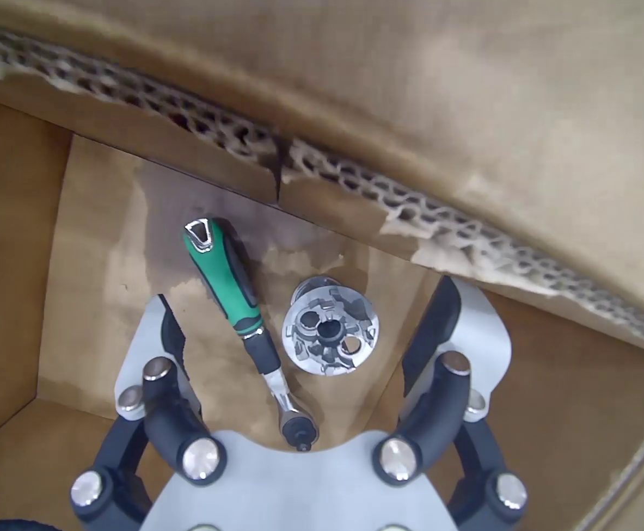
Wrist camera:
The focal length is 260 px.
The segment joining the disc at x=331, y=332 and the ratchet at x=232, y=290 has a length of 7.1cm.
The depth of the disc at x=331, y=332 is 16.5cm.
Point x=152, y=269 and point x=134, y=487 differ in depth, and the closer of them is point x=134, y=487.
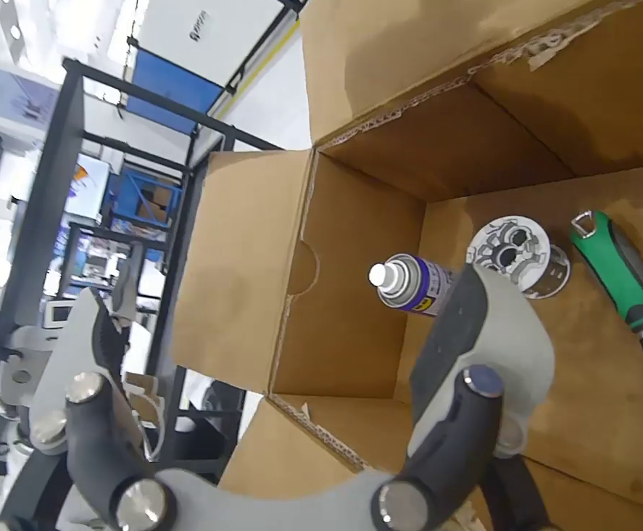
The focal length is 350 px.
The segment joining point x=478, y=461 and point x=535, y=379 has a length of 2.5cm.
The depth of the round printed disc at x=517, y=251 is 25.1cm.
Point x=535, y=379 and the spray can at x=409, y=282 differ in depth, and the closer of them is point x=535, y=379.
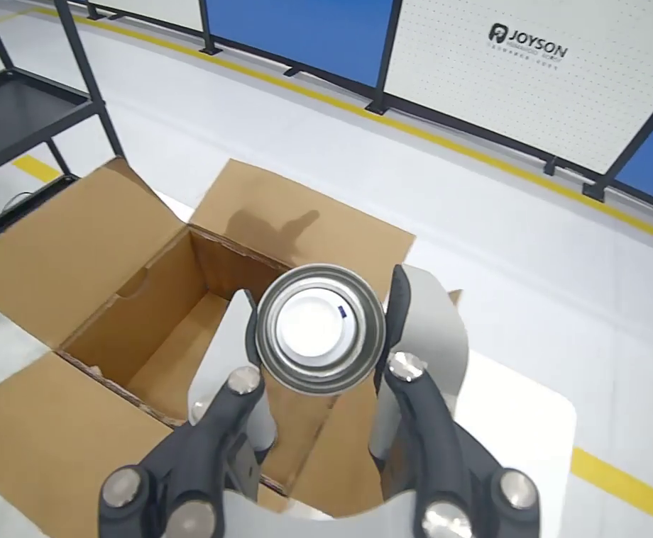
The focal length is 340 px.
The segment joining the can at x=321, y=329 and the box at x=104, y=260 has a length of 40.5cm.
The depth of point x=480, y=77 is 194.6cm.
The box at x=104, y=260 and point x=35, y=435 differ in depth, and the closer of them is point x=35, y=435.
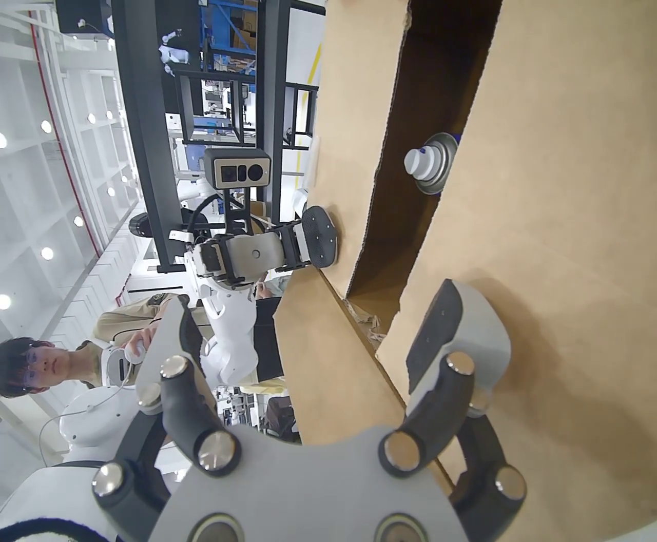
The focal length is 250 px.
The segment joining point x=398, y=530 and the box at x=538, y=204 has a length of 9.6cm.
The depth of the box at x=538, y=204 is 7.5cm.
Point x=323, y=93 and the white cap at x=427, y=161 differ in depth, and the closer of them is the white cap at x=427, y=161.
